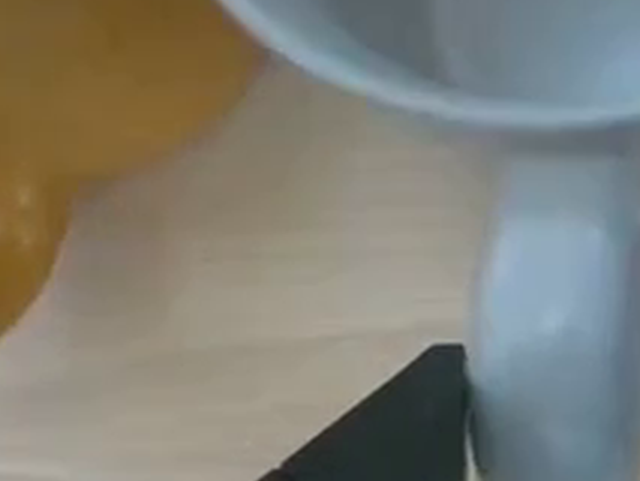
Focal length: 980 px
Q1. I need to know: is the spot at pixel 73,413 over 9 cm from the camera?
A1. Yes.

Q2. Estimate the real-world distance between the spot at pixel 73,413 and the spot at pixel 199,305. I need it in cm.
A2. Around 3.5 cm.

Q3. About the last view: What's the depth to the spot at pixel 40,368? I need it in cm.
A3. The spot at pixel 40,368 sits about 21.8 cm away.

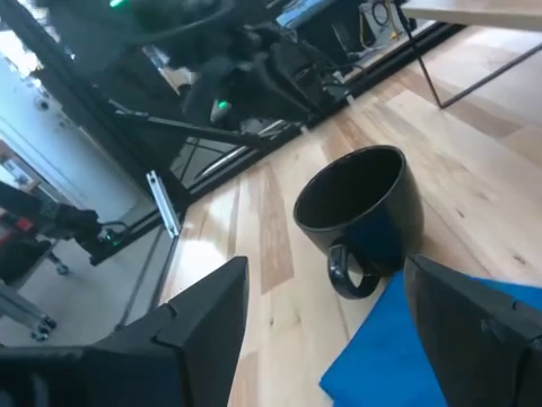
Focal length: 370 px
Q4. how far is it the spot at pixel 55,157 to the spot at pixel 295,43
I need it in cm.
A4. I'd say 397.1 cm.

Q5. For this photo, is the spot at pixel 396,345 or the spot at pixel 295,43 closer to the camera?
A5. The closer one is the spot at pixel 396,345.

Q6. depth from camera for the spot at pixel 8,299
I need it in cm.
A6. It's about 284.1 cm away.

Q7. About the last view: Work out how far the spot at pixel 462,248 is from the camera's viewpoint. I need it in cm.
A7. 30.6 cm or so.

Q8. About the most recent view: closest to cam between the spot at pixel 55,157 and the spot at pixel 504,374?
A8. I'd say the spot at pixel 504,374.

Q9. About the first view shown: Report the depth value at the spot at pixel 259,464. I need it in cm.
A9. 19.7 cm from the camera.

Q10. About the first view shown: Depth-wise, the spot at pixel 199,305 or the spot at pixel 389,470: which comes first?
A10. The spot at pixel 389,470 is in front.

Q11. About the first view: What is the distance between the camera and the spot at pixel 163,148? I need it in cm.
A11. The spot at pixel 163,148 sits about 20.8 cm away.

